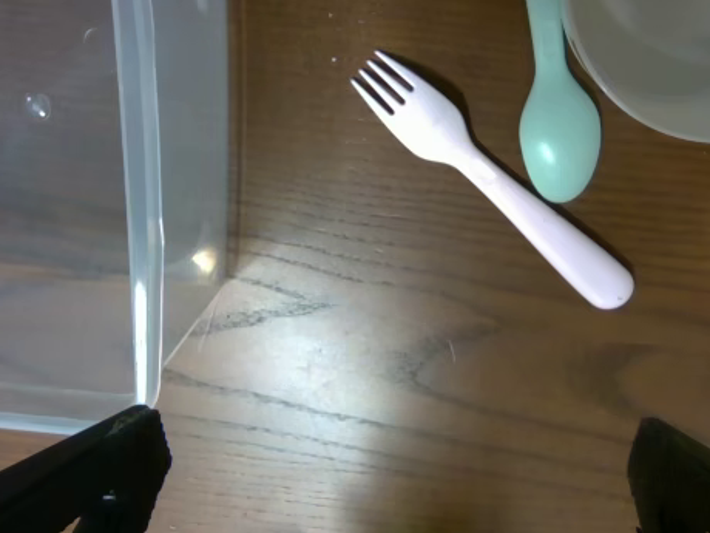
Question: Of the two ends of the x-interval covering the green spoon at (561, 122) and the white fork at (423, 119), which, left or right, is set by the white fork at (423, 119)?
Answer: left

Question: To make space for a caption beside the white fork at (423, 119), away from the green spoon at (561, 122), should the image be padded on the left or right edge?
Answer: left

